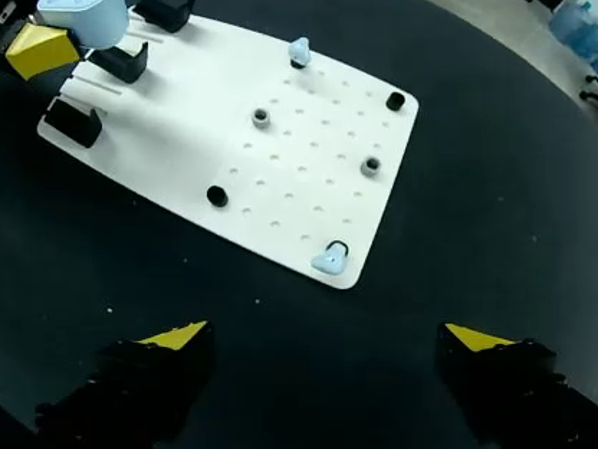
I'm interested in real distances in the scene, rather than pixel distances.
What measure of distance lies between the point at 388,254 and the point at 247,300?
0.098 meters

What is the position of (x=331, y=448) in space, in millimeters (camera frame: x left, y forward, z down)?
(-18, 170, 157)

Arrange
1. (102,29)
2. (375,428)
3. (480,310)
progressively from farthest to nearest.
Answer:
(480,310), (375,428), (102,29)

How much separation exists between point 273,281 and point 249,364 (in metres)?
0.057

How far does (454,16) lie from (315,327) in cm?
36.2

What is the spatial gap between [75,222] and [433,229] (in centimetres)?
26.8

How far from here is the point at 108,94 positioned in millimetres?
196

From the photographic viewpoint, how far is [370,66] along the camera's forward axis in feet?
0.748

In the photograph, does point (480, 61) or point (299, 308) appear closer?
point (299, 308)

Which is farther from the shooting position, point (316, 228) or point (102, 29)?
point (316, 228)

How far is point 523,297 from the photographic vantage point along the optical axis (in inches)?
7.88

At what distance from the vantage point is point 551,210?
21.9 cm

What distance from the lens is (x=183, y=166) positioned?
0.190m

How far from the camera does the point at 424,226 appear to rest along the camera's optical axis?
204 millimetres

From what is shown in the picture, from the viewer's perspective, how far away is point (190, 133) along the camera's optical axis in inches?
7.67

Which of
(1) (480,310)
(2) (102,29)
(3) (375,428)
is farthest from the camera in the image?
(1) (480,310)

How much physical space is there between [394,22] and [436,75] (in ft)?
0.244

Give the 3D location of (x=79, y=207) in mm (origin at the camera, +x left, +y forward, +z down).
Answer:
(168, 187, -11)

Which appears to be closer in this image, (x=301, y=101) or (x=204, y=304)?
(x=204, y=304)

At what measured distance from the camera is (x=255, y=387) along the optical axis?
17.6 cm

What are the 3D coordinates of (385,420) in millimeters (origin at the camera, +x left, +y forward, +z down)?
(-58, 176, 140)

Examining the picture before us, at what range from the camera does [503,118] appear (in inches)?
9.17

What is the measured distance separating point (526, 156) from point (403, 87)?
142mm
